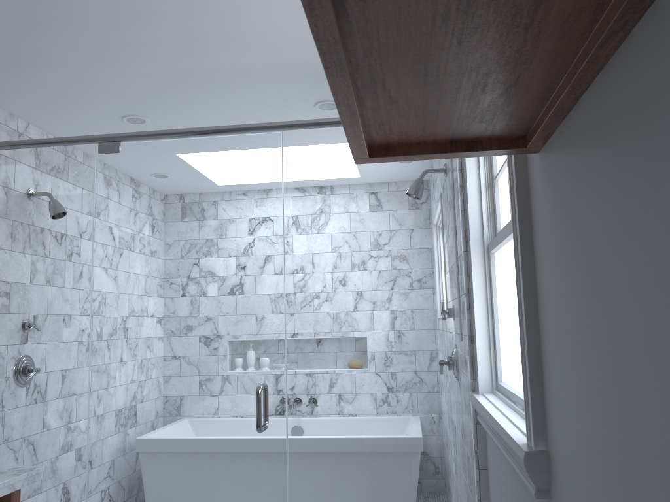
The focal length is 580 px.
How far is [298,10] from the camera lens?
2145mm

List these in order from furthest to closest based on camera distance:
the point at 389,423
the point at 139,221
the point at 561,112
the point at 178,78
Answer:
the point at 139,221
the point at 389,423
the point at 178,78
the point at 561,112

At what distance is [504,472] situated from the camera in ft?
5.65

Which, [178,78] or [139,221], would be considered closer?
[178,78]

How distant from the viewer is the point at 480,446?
2.14 m

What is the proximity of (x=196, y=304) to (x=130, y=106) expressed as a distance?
3.96 meters

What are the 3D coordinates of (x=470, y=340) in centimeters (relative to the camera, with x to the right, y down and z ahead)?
(51, 34, 219)

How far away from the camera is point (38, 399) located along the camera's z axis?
16.4 feet

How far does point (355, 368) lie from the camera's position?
20.7ft

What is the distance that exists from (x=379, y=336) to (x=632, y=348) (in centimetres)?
591

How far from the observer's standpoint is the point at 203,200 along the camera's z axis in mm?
7468

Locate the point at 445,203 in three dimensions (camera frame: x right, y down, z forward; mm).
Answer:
(1193, -510, 6242)

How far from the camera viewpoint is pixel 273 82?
276 centimetres

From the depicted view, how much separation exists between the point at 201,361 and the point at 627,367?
5.98m

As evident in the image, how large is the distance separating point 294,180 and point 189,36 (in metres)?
5.11

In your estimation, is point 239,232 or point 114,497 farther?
point 239,232

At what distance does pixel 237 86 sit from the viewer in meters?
2.80

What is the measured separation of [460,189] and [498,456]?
995 mm

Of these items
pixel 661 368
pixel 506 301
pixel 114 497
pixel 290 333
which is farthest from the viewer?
pixel 290 333

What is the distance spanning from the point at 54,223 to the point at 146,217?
1.18 m

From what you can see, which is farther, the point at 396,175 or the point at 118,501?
the point at 396,175

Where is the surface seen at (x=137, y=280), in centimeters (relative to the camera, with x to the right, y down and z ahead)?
(-222, 33, 650)

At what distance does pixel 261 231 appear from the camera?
7.19 m
